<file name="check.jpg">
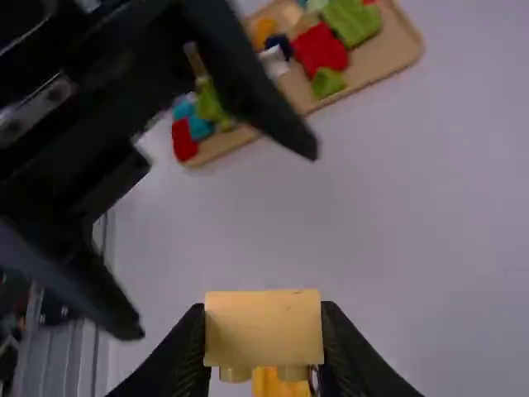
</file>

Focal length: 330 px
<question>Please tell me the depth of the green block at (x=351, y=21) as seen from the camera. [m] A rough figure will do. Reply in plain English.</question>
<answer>0.45 m or so.</answer>
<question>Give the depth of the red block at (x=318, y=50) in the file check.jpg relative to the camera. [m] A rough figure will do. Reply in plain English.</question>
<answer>It's roughly 0.45 m from the lens.</answer>
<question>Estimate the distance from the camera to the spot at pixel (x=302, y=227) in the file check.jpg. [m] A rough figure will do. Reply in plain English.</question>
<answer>It's roughly 0.38 m from the lens.</answer>
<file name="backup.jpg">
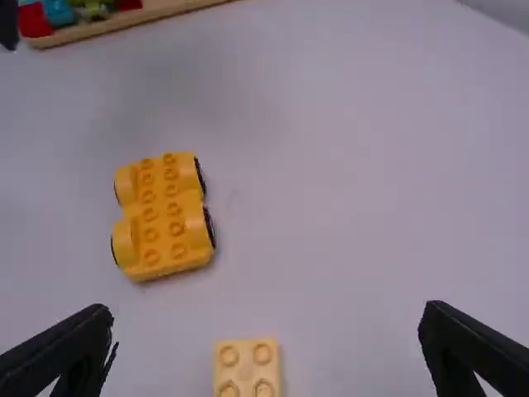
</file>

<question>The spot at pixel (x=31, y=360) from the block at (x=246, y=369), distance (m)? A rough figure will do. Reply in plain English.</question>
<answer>It's about 0.11 m.</answer>
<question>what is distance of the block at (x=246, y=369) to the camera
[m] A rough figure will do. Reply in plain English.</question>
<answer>Roughly 0.15 m.</answer>
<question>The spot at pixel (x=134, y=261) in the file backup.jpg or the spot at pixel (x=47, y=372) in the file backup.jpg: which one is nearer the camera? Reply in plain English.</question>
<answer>The spot at pixel (x=47, y=372) in the file backup.jpg is closer to the camera.</answer>
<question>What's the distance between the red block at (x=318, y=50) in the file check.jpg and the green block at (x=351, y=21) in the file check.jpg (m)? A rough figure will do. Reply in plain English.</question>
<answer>They're about 0.06 m apart.</answer>
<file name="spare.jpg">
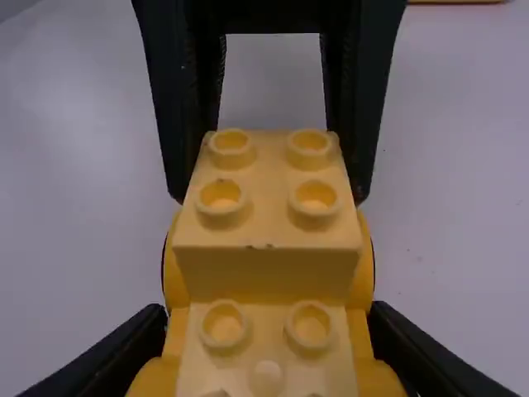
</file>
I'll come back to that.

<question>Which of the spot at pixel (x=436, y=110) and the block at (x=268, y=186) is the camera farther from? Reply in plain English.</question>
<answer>The more distant is the spot at pixel (x=436, y=110).</answer>
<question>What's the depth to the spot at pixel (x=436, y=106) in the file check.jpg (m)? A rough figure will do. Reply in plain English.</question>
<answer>0.37 m, roughly.</answer>
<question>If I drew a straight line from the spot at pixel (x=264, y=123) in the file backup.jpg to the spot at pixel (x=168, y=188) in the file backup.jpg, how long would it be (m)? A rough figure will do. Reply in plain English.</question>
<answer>0.12 m or so.</answer>
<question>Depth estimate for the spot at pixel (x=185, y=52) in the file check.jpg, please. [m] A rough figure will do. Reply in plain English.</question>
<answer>That's 0.15 m.</answer>
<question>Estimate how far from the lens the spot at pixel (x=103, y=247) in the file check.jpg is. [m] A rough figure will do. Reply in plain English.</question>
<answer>Somewhere near 0.49 m.</answer>
